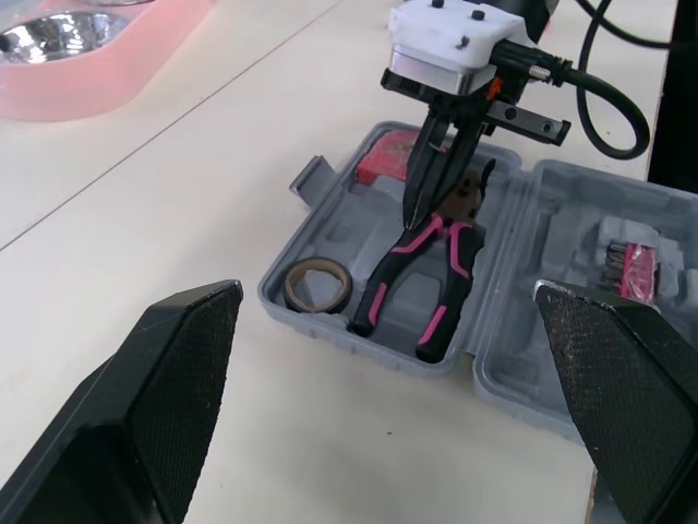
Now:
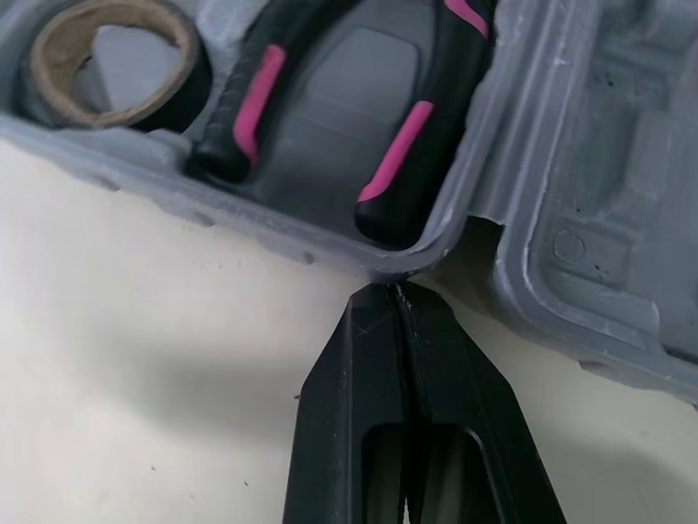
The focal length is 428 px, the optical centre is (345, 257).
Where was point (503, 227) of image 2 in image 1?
[475, 355]
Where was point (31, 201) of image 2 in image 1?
[279, 340]
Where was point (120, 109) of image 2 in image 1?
[319, 305]
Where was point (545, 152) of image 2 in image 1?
[491, 327]
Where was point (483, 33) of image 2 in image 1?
[467, 277]
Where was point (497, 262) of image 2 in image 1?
[473, 368]
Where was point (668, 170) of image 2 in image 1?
[551, 336]
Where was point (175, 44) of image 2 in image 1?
[339, 279]
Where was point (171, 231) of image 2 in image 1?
[337, 355]
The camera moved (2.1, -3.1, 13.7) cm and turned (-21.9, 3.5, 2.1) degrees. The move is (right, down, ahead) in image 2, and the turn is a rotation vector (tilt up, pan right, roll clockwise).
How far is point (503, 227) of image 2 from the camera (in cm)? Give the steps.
Same point in image 1: (475, 355)
Lens distortion: small
Without the rotation = (475, 355) rotated by (21.9, -3.5, -2.1) degrees = (446, 185)
Shift in x = 446 - 503 = -57 px
Pixels from centre = 446 - 345 = 101 px
Depth = (focal length * move right - pixels from centre * move ahead) / shift = (428 * 2.1 - 101 * 13.7) / (-57) = (898.8 - 1383.7) / (-57) = -484.9 / (-57) = 8.5 cm
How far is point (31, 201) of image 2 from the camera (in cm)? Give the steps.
Same point in image 1: (279, 340)
Lens distortion: small
Without the rotation = (279, 340) rotated by (21.9, -3.5, -2.1) degrees = (252, 177)
Shift in x = 252 - 31 = 221 px
Pixels from centre = 252 - 345 = -93 px
Depth = (focal length * move right - pixels from centre * move ahead) / shift = (428 * 2.1 - (-93) * 13.7) / 221 = (898.8 - (-1274.1)) / 221 = 2172.9 / 221 = 9.8 cm
